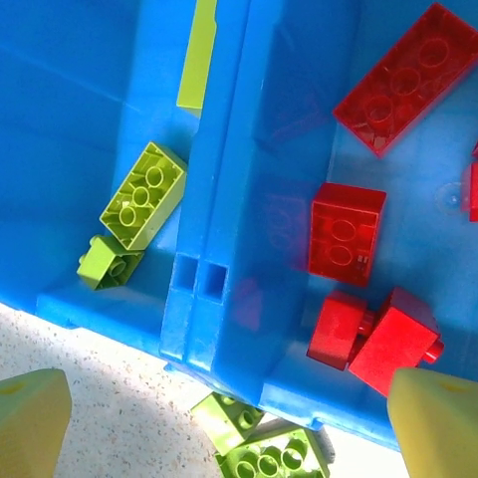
What is the two-direction offset between the gripper axis and the lime green brick at pixel [204, 25] in cm? Leave out the unit. Positive means left and down. (1.2, -8.5)
Say how far the tool tip is from the lime green lego at pixel [144, 201]. (Unit: cm) Leave out the unit. 18.2
So how far away from us is the lime green brick at pixel [204, 25] in this picture in cm? Leave out the unit. 21.5
